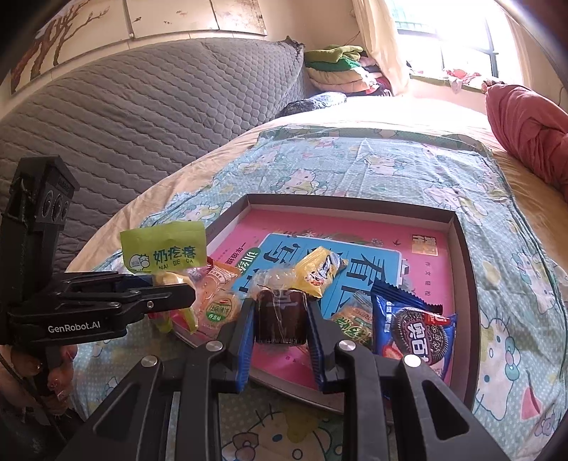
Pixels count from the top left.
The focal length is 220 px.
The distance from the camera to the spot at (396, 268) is 20 cm.
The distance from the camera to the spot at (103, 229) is 44 cm.
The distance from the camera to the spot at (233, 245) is 28 cm.
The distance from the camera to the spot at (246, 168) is 49 cm.
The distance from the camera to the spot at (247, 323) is 10 cm.
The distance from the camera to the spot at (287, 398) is 13 cm.
